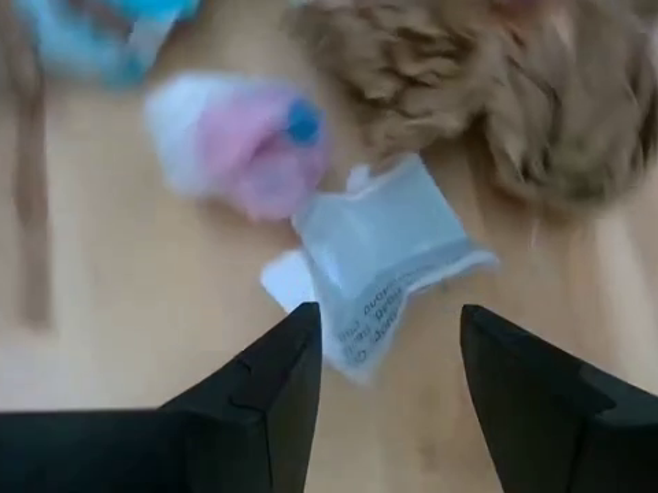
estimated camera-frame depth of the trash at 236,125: 114 millimeters
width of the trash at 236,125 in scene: 48 millimeters
